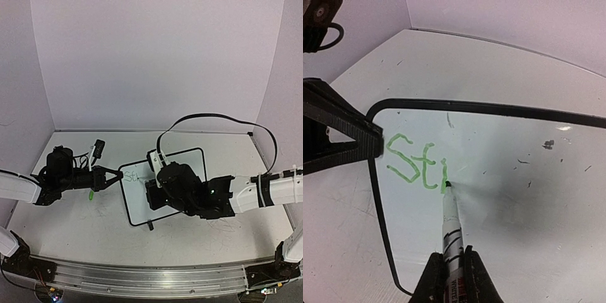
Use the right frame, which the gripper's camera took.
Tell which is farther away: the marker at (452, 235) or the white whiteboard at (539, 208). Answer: The white whiteboard is further away.
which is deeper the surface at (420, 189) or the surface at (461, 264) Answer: That's the surface at (420, 189).
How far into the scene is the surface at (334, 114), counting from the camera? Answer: About 12.2 cm.
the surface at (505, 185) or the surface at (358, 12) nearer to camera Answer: That would be the surface at (505, 185).
